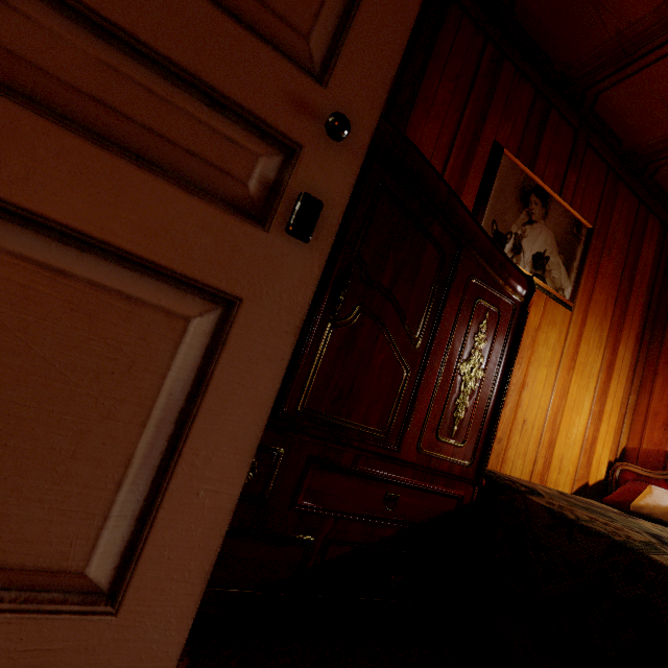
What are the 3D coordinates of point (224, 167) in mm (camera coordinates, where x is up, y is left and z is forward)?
(333, 218, 669)

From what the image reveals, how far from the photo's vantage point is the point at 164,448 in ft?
2.13

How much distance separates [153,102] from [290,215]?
31cm

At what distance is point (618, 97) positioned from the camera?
2094mm

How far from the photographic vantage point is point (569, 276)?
2240 millimetres

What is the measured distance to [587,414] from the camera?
237cm

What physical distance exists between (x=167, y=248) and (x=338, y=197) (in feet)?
1.27

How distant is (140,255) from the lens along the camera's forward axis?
2.00ft

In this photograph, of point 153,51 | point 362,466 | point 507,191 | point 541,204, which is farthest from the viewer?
point 541,204

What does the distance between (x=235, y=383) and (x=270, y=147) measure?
0.51m

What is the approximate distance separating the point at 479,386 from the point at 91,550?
3.81 ft

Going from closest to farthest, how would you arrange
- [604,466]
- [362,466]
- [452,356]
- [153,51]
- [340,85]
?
1. [153,51]
2. [340,85]
3. [362,466]
4. [452,356]
5. [604,466]

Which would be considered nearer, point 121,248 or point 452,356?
point 121,248

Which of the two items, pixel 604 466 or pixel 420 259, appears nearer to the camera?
pixel 420 259

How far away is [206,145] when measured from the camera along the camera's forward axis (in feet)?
2.15

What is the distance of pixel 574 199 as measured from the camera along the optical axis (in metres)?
2.27

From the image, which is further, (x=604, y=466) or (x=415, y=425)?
(x=604, y=466)

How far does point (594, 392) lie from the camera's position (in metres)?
2.41

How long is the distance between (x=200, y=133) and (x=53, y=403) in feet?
1.83

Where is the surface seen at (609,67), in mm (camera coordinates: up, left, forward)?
(1563, -1611, 1957)

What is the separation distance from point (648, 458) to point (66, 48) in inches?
143

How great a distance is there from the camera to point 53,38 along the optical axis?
0.55 metres

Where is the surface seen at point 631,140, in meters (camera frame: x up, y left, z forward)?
(1.35, -2.07, 2.32)
